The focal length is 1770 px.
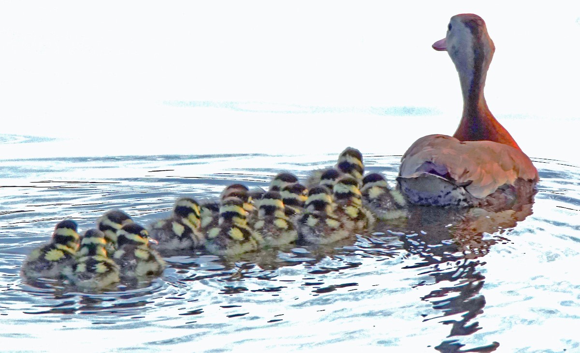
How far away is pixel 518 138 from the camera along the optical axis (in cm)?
1827

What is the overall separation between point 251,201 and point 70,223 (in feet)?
8.54

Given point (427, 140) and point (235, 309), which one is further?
point (427, 140)

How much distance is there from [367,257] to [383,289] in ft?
4.22

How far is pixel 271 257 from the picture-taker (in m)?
10.3

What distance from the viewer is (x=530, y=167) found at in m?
13.8

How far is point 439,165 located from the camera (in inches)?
497

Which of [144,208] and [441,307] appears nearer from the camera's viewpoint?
[441,307]

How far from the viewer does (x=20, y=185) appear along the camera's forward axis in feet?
45.6

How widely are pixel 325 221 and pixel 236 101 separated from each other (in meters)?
10.2

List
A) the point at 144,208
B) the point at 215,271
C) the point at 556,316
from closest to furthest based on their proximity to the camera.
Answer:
the point at 556,316 < the point at 215,271 < the point at 144,208

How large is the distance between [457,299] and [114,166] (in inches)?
284

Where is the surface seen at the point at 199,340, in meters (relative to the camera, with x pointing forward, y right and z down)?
(7.62, -0.39, 0.71)

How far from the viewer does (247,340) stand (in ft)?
24.9

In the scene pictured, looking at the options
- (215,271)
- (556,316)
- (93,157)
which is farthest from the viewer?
(93,157)

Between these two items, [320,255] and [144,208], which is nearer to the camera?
[320,255]

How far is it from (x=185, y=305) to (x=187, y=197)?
2897 millimetres

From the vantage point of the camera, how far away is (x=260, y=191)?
12.5m

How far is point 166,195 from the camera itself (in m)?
13.6

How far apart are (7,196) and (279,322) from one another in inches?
221

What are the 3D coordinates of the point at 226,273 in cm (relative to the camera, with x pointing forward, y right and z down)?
(965, -35, 53)

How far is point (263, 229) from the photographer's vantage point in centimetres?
1084

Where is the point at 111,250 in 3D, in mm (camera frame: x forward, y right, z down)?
(9742, -984, 407)
